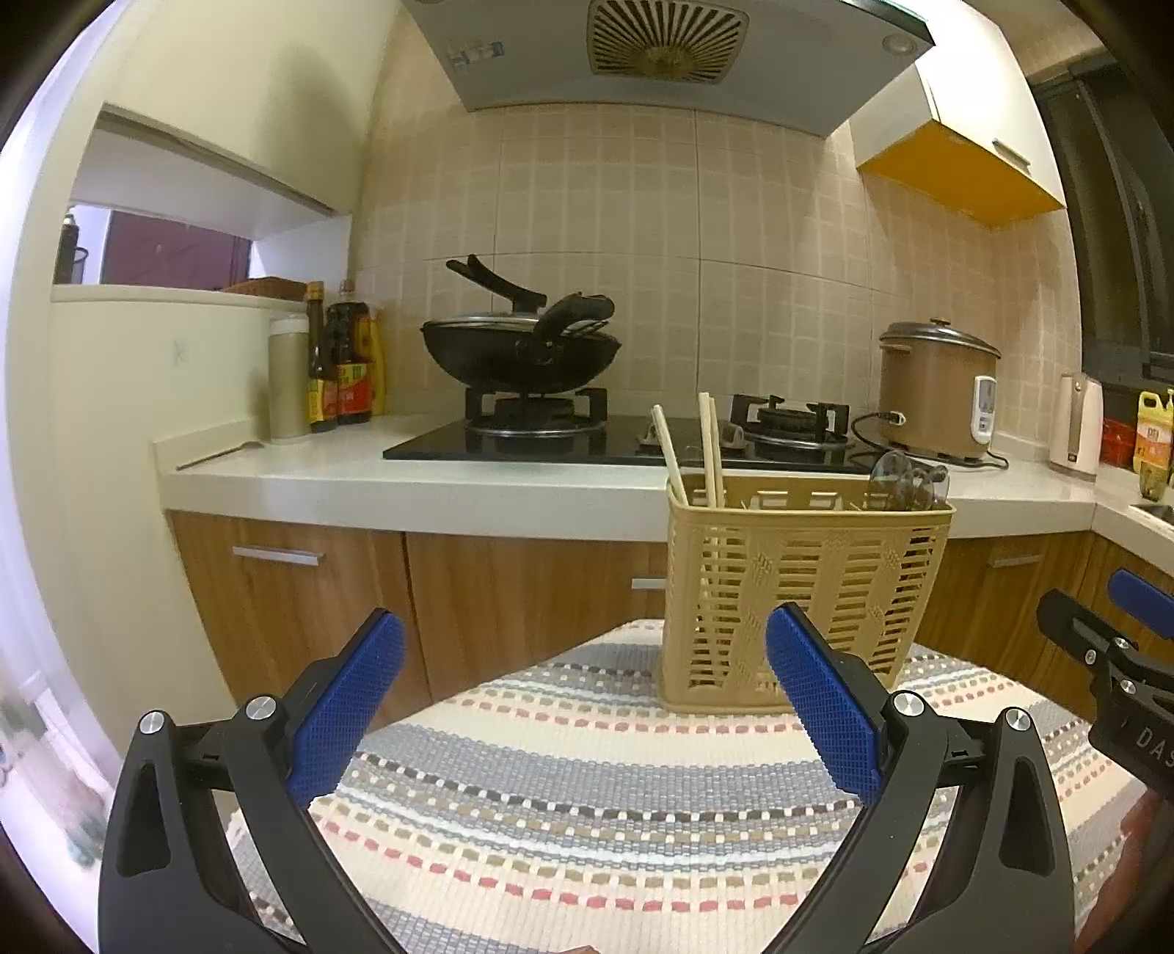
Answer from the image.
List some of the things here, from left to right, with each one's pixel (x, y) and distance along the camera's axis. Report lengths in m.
1. beige cylindrical container: [288, 339]; 0.557 m
2. dark sauce bottle: [322, 389]; 0.677 m
3. dark sauce bottle: [345, 317]; 0.749 m
4. yellow detergent bottle: [378, 368]; 0.909 m
5. black wok: [561, 349]; 0.564 m
6. black gas stove: [770, 433]; 0.651 m
7. beige plastic basket: [865, 579]; 0.228 m
8. beige cylindrical container: [941, 378]; 0.611 m

